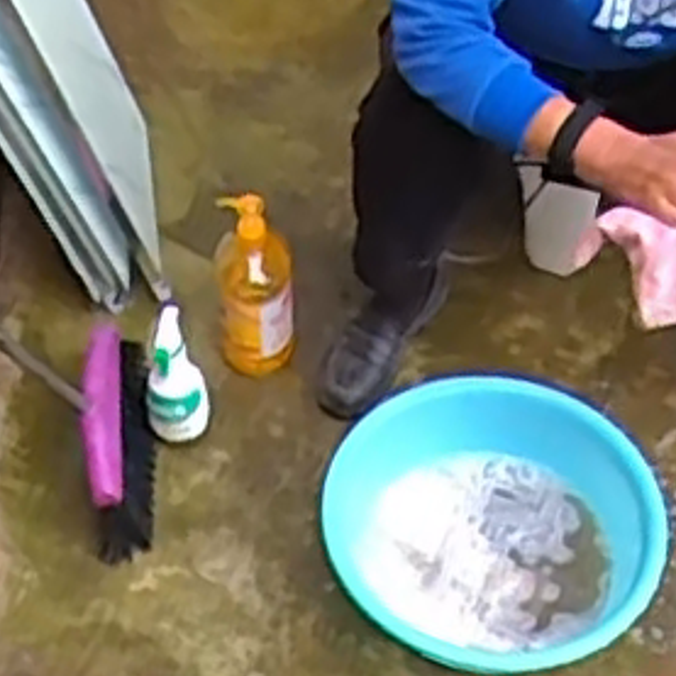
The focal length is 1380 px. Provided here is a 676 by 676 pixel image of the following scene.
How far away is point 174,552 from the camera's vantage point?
165.5 cm

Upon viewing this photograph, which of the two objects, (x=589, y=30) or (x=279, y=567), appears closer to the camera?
(x=589, y=30)

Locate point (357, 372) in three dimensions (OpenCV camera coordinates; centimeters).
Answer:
(2.5, 4.4, 179.2)

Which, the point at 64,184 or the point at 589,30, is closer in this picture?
the point at 589,30

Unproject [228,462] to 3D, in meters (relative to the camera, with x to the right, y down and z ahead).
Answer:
(-0.138, 0.156, 1.730)

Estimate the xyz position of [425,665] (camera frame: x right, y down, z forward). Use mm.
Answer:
(99, 368, 1569)

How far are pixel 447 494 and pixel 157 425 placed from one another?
371 millimetres

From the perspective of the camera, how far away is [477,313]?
6.065ft

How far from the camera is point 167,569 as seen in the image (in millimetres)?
1644

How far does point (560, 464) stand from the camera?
66.52 inches

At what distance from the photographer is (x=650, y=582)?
157.8cm

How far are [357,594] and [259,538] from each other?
158mm

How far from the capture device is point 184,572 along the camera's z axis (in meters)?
1.646

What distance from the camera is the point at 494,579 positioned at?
1.624 meters

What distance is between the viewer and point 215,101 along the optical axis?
6.519 feet

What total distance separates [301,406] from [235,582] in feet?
0.840

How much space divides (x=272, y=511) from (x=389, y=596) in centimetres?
19.6

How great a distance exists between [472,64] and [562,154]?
13.0 centimetres

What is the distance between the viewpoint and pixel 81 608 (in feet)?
5.243

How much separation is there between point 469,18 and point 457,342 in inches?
25.10

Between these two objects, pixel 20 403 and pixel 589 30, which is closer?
pixel 589 30
